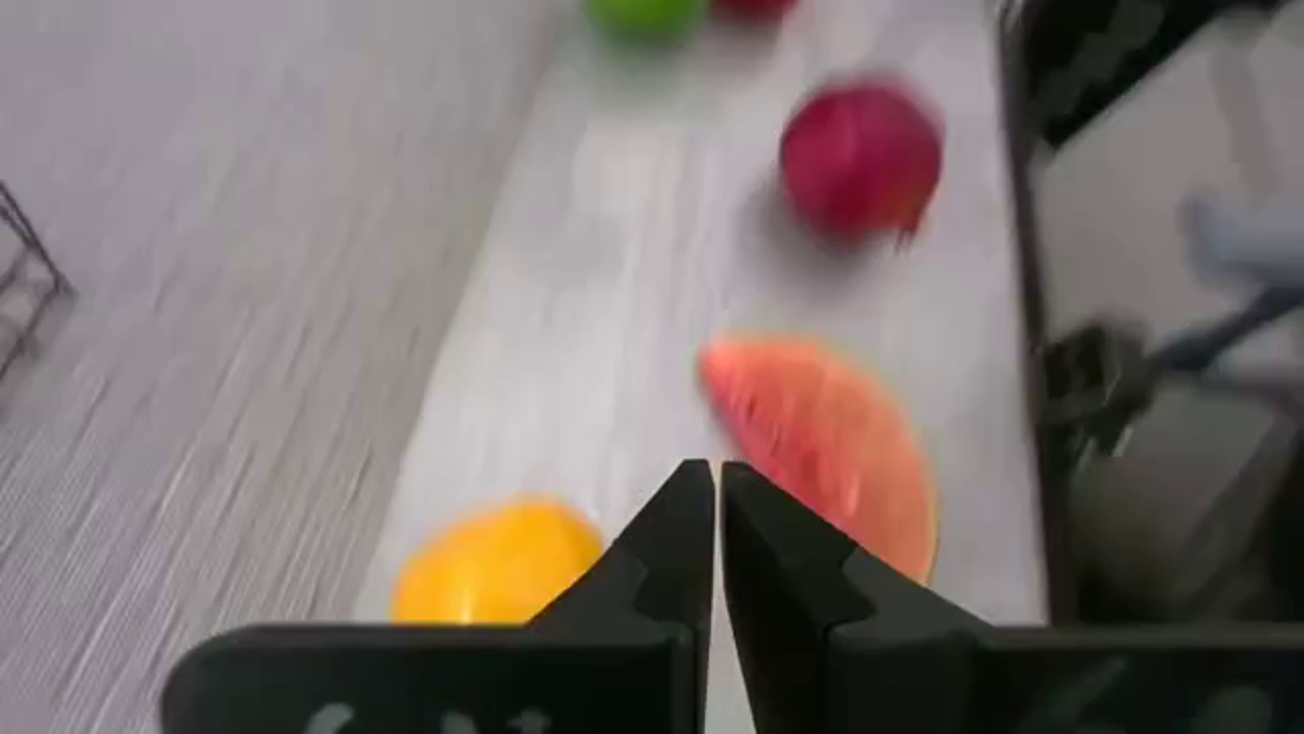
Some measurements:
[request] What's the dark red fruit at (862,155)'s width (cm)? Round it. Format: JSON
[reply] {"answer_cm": 8}
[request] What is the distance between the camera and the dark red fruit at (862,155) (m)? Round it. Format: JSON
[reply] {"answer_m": 0.32}
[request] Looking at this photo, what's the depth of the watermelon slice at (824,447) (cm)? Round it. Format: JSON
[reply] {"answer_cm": 27}
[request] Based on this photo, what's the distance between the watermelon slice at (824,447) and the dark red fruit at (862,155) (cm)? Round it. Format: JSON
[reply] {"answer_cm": 14}
